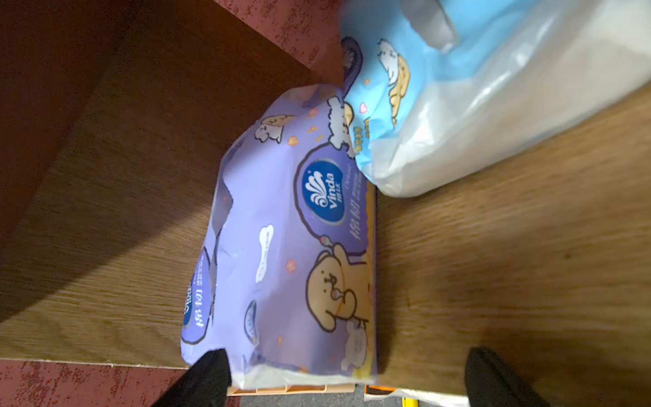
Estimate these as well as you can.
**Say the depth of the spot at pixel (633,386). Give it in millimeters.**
69mm.

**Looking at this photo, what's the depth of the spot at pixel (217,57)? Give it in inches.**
10.3in.

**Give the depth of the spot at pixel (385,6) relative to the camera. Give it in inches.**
4.1in.

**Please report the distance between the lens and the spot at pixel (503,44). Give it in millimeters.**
77mm.

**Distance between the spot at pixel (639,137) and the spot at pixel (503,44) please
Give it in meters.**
0.045m.

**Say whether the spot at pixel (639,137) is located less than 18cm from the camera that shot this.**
Yep.

